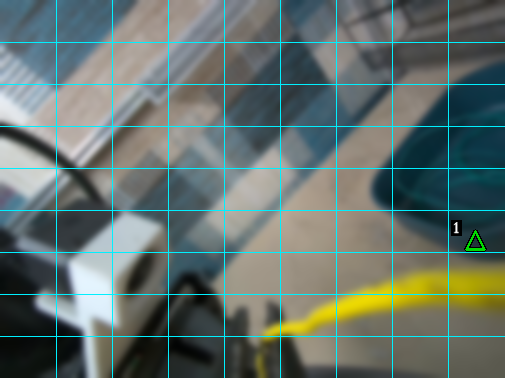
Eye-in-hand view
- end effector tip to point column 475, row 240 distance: 0.23 m
